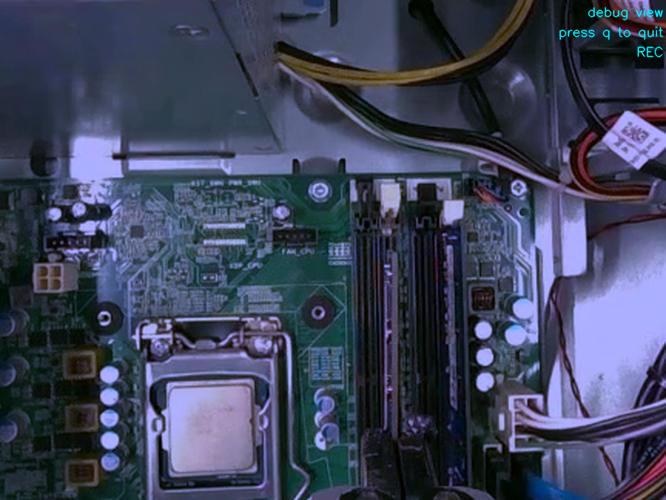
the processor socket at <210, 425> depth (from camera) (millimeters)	215
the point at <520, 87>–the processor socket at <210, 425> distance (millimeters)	168
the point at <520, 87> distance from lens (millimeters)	229
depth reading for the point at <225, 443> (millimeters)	215
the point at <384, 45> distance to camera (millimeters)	229
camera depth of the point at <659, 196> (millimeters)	191
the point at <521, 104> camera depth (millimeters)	229
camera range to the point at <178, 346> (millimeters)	217
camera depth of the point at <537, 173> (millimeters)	212
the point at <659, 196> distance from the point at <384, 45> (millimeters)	112
